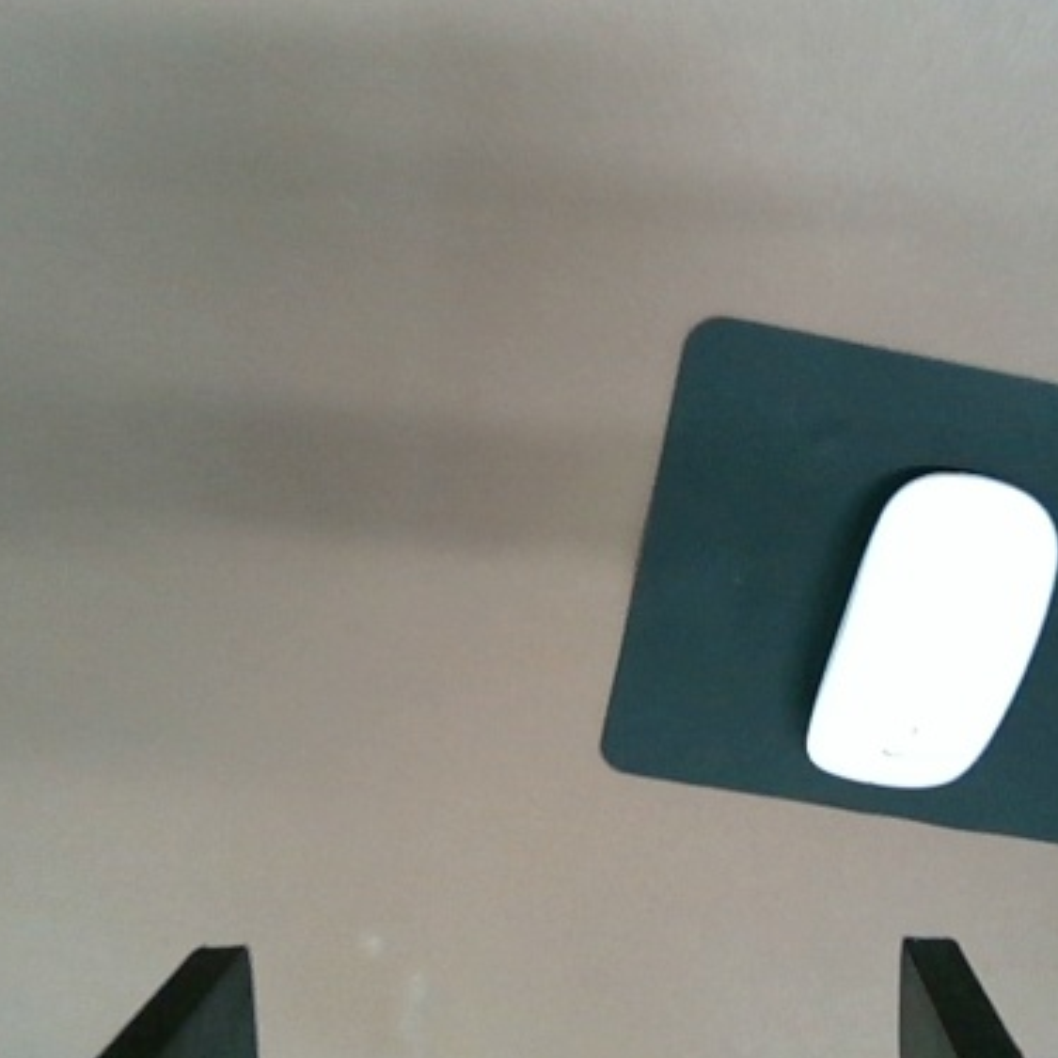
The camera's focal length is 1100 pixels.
How far away from the viewer does the mouse near (929, 630) sit in centimetres? Answer: about 33.0 cm
narrower than 10 cm, the mouse near (929, 630)? Write 1 for yes and 0 for no. Answer: 1
